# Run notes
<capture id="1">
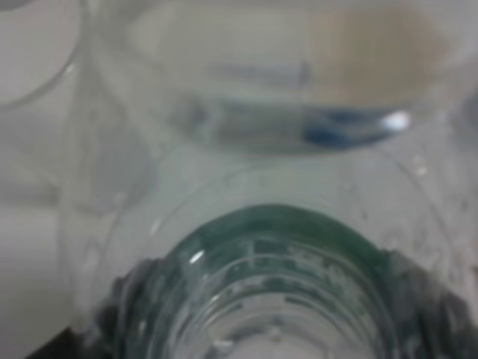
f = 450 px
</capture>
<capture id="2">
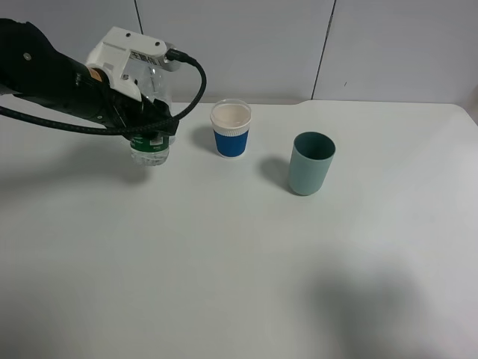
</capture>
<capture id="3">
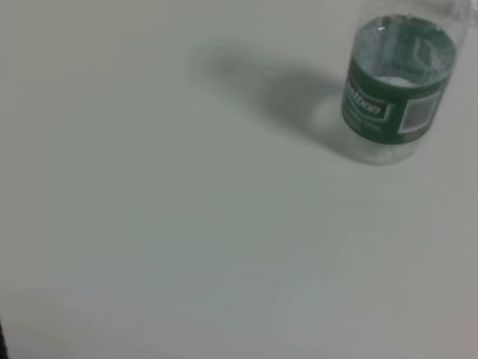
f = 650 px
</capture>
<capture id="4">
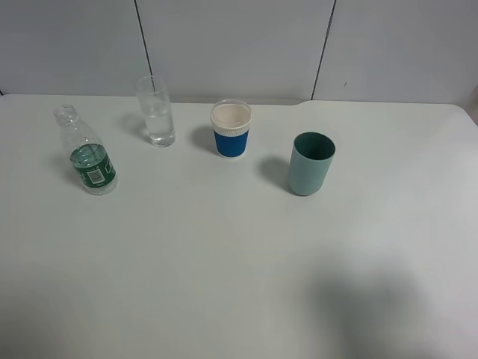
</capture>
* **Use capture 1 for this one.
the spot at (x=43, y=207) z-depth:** 24.0 cm
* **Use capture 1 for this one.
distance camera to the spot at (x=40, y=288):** 22.6 cm
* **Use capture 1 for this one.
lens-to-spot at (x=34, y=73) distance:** 27.5 cm
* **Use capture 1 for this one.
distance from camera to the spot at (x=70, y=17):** 29.1 cm
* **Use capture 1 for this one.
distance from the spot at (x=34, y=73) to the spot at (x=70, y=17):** 4.6 cm
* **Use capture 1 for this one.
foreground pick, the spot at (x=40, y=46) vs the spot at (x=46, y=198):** the spot at (x=46, y=198)
